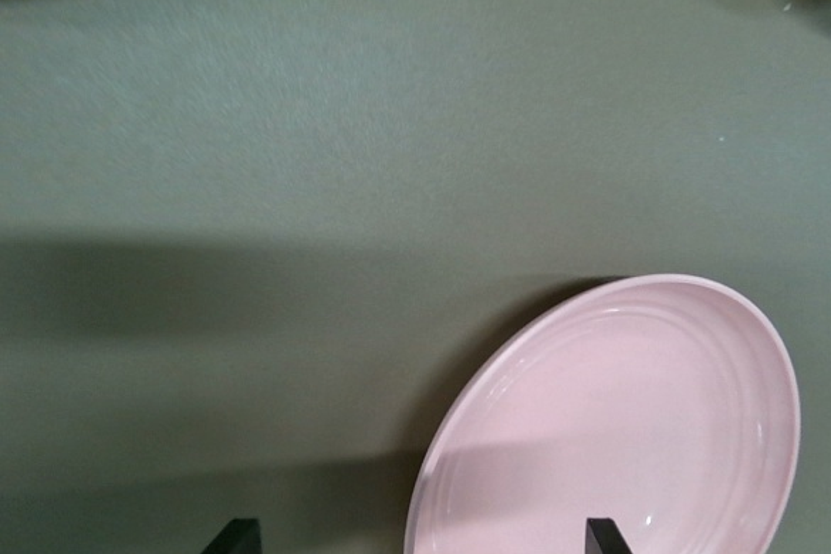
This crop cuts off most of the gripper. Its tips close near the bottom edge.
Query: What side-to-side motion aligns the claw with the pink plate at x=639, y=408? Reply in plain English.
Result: My estimate is 9.0 cm to the right.
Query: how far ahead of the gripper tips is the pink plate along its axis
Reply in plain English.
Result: I'd say 8.2 cm.
